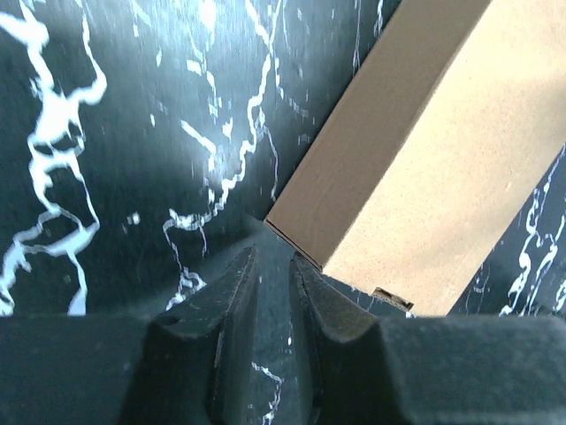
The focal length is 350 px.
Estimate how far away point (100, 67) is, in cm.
11.4
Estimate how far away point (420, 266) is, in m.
0.149
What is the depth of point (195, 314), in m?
0.079
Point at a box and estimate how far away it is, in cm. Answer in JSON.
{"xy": [440, 137], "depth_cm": 12.7}
